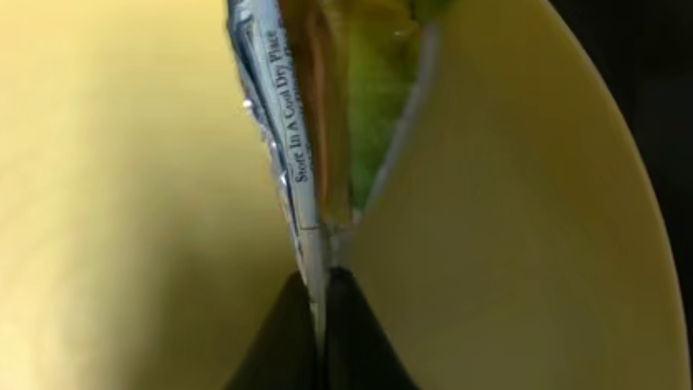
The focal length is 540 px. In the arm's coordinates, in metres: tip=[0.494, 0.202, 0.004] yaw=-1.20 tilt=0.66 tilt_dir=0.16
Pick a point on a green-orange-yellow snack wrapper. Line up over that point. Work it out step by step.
Green-orange-yellow snack wrapper: pixel (322, 72)
Spot straight below the gripper: (307, 319)
Offset right in the image ≈ 0.002 m
Offset up in the image ≈ 0.044 m
Image right, in the arm's axes = (cos(yaw), sin(yaw)) = (cos(-1.20), sin(-1.20)) = (0.362, -0.932)
Image up, in the arm's axes = (-sin(yaw), cos(yaw)) = (0.932, 0.362)
Move = offset right · image right + offset up · image up = 0.002 · (0.362, -0.932) + 0.044 · (0.932, 0.362) = (0.042, 0.014) m
New position = tip + move = (0.494, 0.202) + (0.042, 0.014) = (0.536, 0.216) m
Distance to move = √(0.042² + 0.014²) = 0.044 m
Lined up to begin with (within 0.02 m)? 0.044 ≥ 0.02, so no
